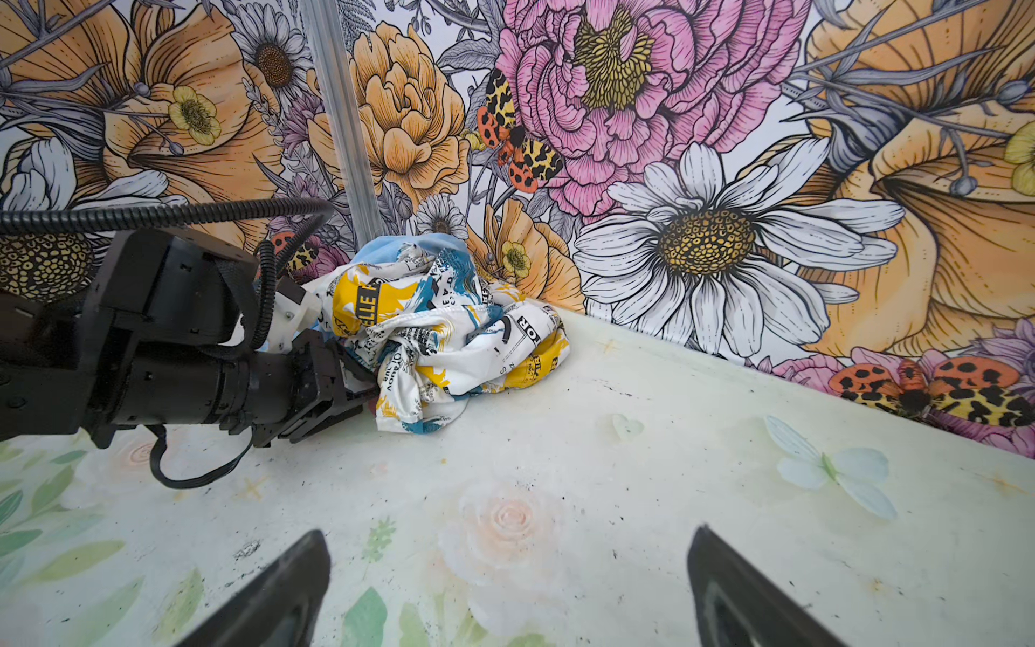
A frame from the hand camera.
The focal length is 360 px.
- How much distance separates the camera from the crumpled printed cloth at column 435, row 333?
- 0.355 m.
